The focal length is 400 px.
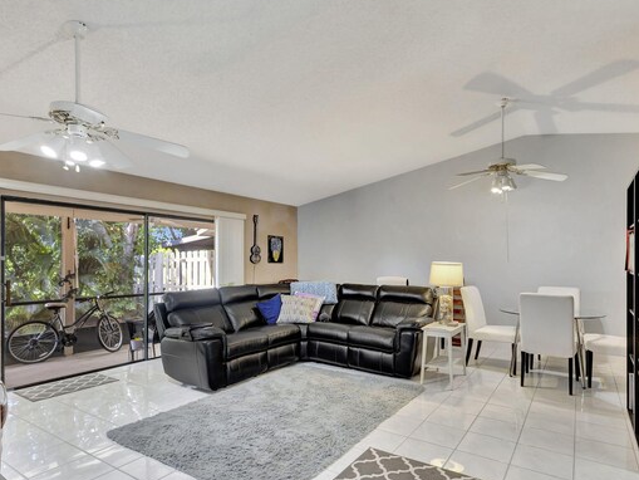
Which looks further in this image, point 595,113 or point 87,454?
point 595,113

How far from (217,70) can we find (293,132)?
146 centimetres

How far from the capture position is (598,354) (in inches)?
200

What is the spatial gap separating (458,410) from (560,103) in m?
3.43

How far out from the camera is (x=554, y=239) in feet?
17.7

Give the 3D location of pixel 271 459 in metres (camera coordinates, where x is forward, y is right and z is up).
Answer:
(2.52, -0.30, -1.39)

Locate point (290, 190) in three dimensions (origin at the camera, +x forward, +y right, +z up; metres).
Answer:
(6.88, -0.48, 0.84)

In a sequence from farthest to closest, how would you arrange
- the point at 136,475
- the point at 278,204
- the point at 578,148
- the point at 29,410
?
the point at 278,204 → the point at 578,148 → the point at 29,410 → the point at 136,475

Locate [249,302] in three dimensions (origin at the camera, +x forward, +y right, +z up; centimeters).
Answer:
(521, -90, -81)

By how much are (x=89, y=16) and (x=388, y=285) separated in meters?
4.08

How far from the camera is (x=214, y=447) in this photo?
106 inches

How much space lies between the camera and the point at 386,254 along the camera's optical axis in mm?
6843

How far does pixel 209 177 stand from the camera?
5712mm

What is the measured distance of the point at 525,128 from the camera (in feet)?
17.4

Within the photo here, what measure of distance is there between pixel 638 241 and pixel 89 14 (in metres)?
3.79

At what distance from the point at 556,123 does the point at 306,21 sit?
3879mm

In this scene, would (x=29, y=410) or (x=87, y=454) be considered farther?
(x=29, y=410)

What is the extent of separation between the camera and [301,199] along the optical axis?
296 inches

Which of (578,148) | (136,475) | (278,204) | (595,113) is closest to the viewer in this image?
(136,475)

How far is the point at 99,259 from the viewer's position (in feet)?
17.2

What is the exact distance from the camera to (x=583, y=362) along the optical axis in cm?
385

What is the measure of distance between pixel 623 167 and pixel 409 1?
13.8 ft
